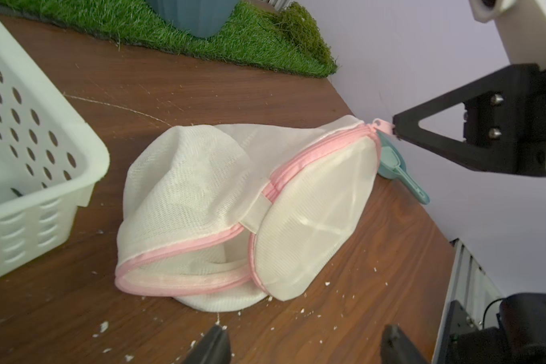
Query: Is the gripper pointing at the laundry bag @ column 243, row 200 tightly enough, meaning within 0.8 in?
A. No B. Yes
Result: A
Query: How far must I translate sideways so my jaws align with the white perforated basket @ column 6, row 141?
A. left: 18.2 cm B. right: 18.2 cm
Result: A
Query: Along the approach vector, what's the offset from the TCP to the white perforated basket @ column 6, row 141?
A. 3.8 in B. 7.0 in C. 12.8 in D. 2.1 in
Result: A
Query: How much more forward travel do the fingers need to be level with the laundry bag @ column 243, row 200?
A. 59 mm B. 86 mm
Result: B
